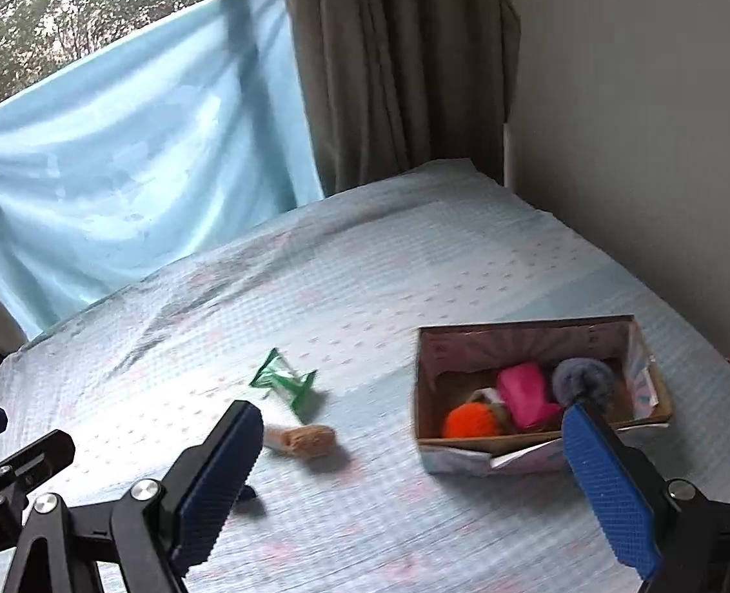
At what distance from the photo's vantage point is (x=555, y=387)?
1.581 feet

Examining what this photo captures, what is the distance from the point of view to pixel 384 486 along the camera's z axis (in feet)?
1.552

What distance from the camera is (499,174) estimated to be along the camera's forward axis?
1.119 metres

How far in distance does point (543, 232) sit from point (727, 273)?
413 millimetres

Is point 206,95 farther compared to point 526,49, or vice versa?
point 206,95

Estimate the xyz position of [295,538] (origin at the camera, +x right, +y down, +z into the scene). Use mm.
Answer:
(-98, 311, 440)

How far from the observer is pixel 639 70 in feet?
1.797

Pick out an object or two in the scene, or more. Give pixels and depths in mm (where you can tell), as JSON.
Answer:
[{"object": "orange pom-pom", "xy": [473, 421], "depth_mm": 449}, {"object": "tan soft toy", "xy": [309, 440], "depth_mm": 496}, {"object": "cardboard box", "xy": [428, 406]}, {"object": "green packet", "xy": [284, 377], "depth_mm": 578}, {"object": "grey fluffy ball", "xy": [583, 379], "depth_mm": 440}]

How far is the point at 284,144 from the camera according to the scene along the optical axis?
3.526 ft

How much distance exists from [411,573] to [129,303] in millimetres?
821

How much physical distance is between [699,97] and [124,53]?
51.09 inches

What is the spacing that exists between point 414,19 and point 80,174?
0.983m

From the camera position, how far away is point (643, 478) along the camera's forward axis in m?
0.069

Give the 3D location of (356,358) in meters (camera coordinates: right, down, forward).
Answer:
(-0.015, 0.099, 0.634)

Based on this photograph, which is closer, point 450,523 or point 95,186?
point 450,523

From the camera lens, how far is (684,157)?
21.19 inches

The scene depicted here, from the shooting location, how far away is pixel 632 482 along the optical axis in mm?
69

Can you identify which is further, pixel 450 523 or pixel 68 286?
pixel 68 286
